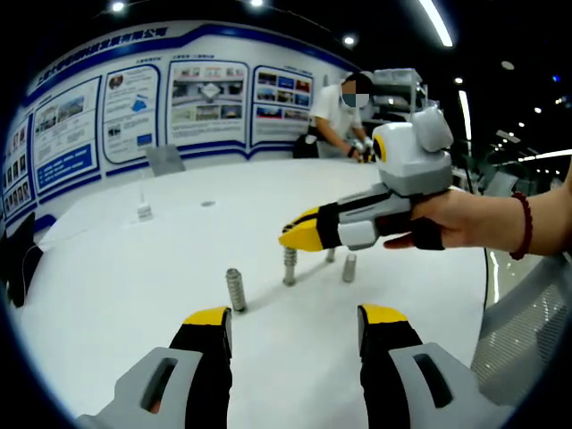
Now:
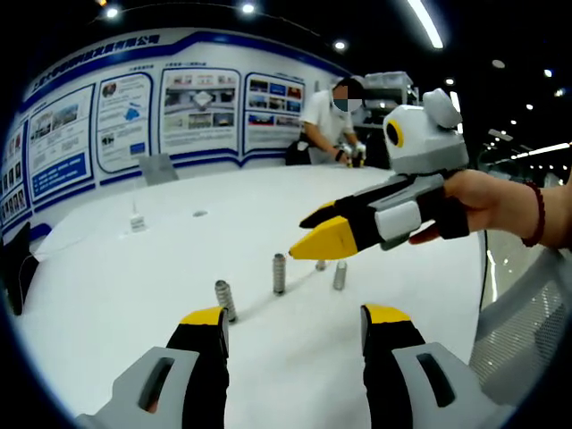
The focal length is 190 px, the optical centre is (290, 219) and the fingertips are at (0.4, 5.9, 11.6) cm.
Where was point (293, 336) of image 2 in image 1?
[302, 327]
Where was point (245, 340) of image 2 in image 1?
[253, 331]
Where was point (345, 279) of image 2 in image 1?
[355, 272]
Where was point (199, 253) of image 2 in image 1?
[207, 243]
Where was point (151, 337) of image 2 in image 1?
[156, 329]
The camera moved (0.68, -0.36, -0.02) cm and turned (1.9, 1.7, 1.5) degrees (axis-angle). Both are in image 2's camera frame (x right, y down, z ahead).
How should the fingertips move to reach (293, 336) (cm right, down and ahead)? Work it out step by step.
Match in image 1: (302, 327)
Lens distortion: too large to triangulate
Depth by eye: about 17.2 cm
Right of the camera: about 0.3 cm
Down from the camera: about 12.3 cm
From the fingertips = (right, down, depth) - fingertips = (0.3, 12.3, 17.2) - (0.4, 5.9, 11.6) = (-0.1, 6.4, 5.6) cm
Between the fingers? no
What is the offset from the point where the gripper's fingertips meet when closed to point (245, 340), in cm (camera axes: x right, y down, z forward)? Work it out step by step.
Match in image 1: (253, 331)
Lens distortion: too large to triangulate
Depth by eye: about 16.4 cm
Right of the camera: about -4.7 cm
Down from the camera: about 12.5 cm
From the fingertips = (right, down, depth) - fingertips = (-4.7, 12.5, 16.4) - (0.4, 5.9, 11.6) = (-5.1, 6.6, 4.8) cm
Between the fingers? no
